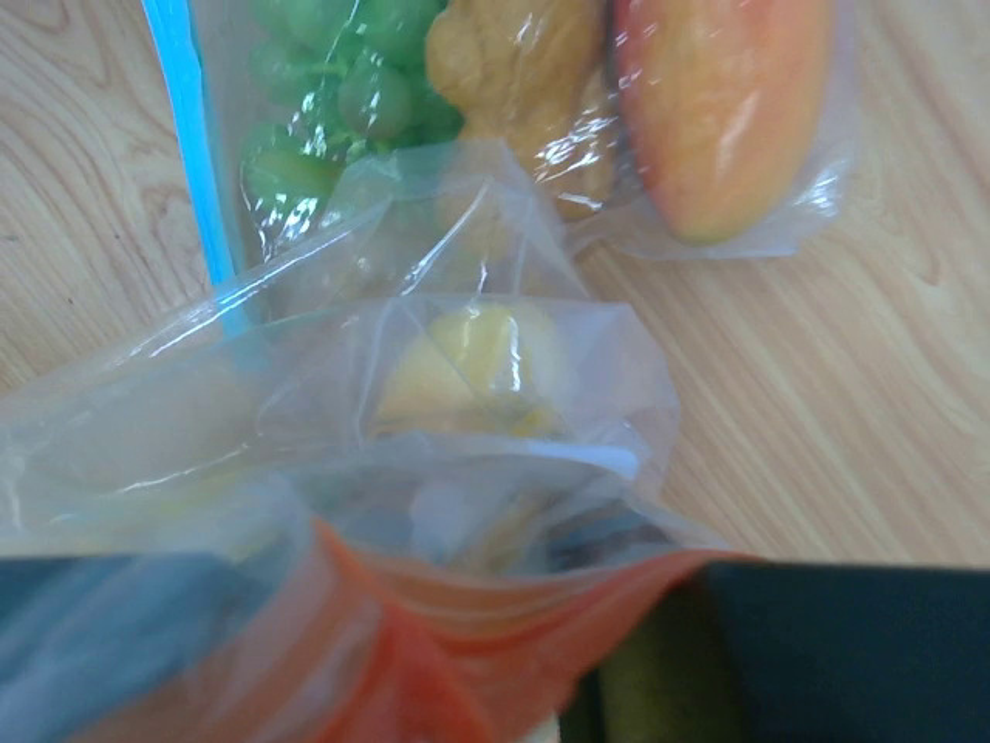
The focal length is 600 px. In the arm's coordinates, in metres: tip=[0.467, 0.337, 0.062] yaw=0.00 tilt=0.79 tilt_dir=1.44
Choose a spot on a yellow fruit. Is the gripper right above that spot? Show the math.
Yellow fruit: at (464, 362)
Going straight down, the gripper lands at: (469, 422)
Gap right in the picture ≈ -0.005 m
Gap up in the picture ≈ 0.022 m
Picture right, in the arm's axes = (cos(yaw), sin(yaw)) = (cos(0.00), sin(0.00)) = (1.000, 0.000)
Picture up, in the arm's axes = (-sin(yaw), cos(yaw)) = (0.000, 1.000)
Move = gap right × picture right + gap up × picture up = -0.005 × (1.000, 0.000) + 0.022 × (0.000, 1.000) = (-0.005, 0.022) m
Goal = tip + move = (0.467, 0.337) + (-0.005, 0.022) = (0.462, 0.359) m
Distance to move = √((-0.005)² + 0.022²) = 0.023 m
Lined up (within 0.02 m)? 0.023 ≥ 0.02, so no
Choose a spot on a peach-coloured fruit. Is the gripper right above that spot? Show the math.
Peach-coloured fruit: at (735, 109)
Going straight down, the gripper lands at: (469, 422)
Gap right in the picture ≈ 0.056 m
Gap up in the picture ≈ 0.080 m
Picture right, in the arm's axes = (cos(yaw), sin(yaw)) = (cos(0.00), sin(0.00)) = (1.000, 0.000)
Picture up, in the arm's axes = (-sin(yaw), cos(yaw)) = (0.000, 1.000)
Move = gap right × picture right + gap up × picture up = 0.056 × (1.000, 0.000) + 0.080 × (0.000, 1.000) = (0.056, 0.080) m
Goal = tip + move = (0.467, 0.337) + (0.056, 0.080) = (0.523, 0.417) m
Distance to move = √(0.056² + 0.080²) = 0.098 m
Lined up (within 0.02 m)? 0.098 ≥ 0.02, so no
